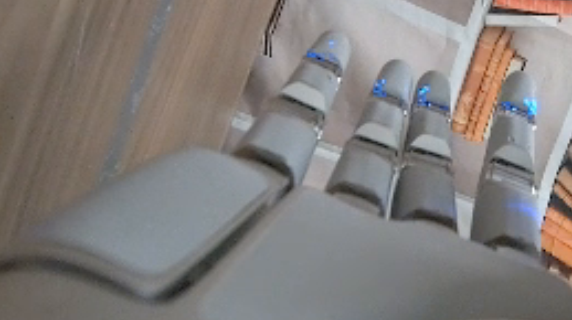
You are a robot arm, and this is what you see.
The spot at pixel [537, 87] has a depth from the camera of 0.488 metres.
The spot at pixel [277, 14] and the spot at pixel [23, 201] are 0.323 metres apart.
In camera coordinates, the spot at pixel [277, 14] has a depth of 0.519 metres.
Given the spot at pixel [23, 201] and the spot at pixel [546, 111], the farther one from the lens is the spot at pixel [546, 111].
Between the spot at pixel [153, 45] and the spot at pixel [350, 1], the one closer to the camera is the spot at pixel [153, 45].
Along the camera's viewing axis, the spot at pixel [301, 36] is 0.521 metres out.
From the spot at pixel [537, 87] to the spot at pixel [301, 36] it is 0.263 metres.
